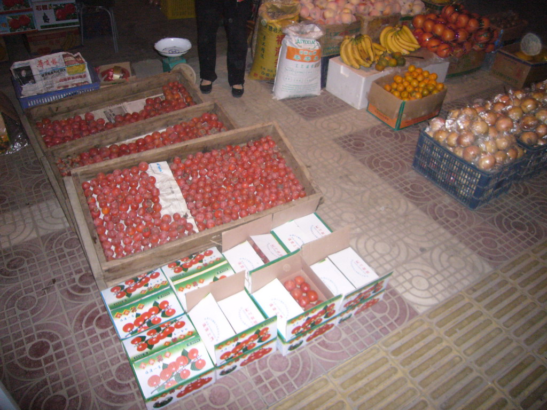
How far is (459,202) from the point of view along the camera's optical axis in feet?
10.6

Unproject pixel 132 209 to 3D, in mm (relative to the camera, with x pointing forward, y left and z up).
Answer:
(2486, 913, -26)

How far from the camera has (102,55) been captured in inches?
198

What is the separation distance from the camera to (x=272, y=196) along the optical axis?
262 cm

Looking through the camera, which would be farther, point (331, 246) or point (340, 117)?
point (340, 117)

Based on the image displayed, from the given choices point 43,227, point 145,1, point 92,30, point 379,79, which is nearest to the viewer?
point 43,227

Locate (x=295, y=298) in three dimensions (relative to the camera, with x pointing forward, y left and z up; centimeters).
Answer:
(219, -12, -53)

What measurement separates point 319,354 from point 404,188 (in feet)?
5.70

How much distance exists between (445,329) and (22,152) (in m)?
3.68

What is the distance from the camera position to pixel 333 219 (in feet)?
9.81

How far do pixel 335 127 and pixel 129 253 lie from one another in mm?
2514

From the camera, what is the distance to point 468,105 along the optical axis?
11.3ft

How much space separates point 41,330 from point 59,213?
989mm

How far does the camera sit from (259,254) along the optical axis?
238 cm

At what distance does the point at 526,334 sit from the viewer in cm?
237

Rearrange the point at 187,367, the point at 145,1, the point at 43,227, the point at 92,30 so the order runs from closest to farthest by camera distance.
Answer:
1. the point at 187,367
2. the point at 43,227
3. the point at 92,30
4. the point at 145,1

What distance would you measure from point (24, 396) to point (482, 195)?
3.32m

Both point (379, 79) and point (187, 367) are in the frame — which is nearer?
point (187, 367)

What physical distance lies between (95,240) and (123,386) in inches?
32.6

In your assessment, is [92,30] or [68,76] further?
[92,30]

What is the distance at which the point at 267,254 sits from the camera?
7.68 feet

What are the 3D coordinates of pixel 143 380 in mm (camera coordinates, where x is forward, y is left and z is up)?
(1786, 604, -817)

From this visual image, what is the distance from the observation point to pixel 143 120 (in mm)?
3143
